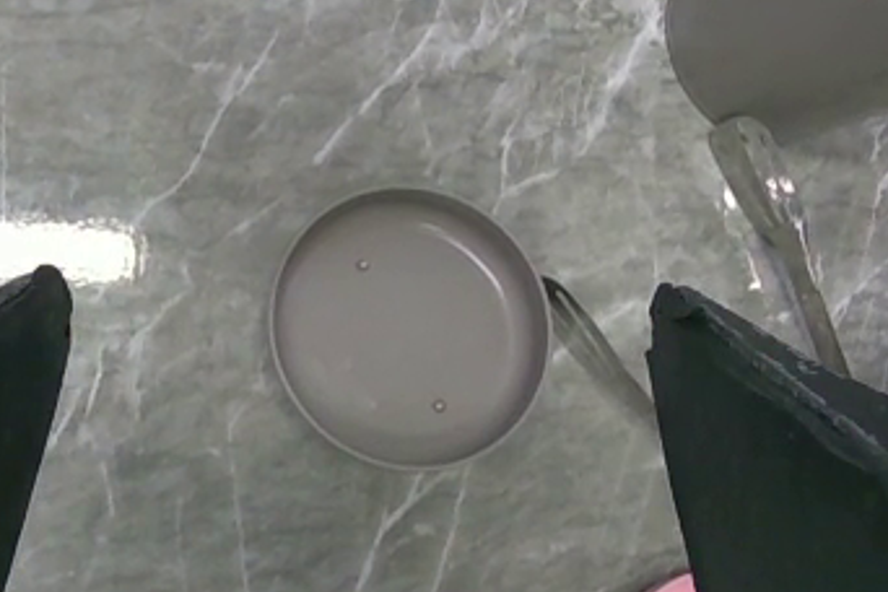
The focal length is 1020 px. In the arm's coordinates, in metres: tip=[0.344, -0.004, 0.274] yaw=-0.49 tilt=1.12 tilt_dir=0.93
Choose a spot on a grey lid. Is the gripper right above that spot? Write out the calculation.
Grey lid: at (408, 328)
Where the gripper would land: (181, 359)
Gap right in the image: about 0.091 m
Gap up in the image: about 0.014 m
Image right, in the arm's axes = (cos(yaw), sin(yaw)) = (cos(-0.49), sin(-0.49)) = (0.882, -0.471)
Image up, in the arm's axes = (-sin(yaw), cos(yaw)) = (0.471, 0.882)
Move = gap right * image right + gap up * image up = 0.091 * (0.882, -0.471) + 0.014 * (0.471, 0.882) = (0.087, -0.031) m
Goal = tip + move = (0.344, -0.004) + (0.087, -0.031) = (0.431, -0.035) m
Distance to move = sqrt(0.087^2 + (-0.031)^2) = 0.092 m
Lined up (within 0.02 m)? 0.092 >= 0.02, so no
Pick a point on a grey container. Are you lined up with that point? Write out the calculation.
Grey container: at (852, 11)
Where the gripper would land: (181, 359)
Gap right in the image: about 0.224 m
Gap up in the image: about 0.126 m
Image right, in the arm's axes = (cos(yaw), sin(yaw)) = (cos(-0.49), sin(-0.49)) = (0.882, -0.471)
Image up, in the arm's axes = (-sin(yaw), cos(yaw)) = (0.471, 0.882)
Move = gap right * image right + gap up * image up = 0.224 * (0.882, -0.471) + 0.126 * (0.471, 0.882) = (0.257, 0.006) m
Goal = tip + move = (0.344, -0.004) + (0.257, 0.006) = (0.601, 0.002) m
Distance to move = sqrt(0.257^2 + 0.006^2) = 0.257 m
Lined up (within 0.02 m)? 0.257 >= 0.02, so no
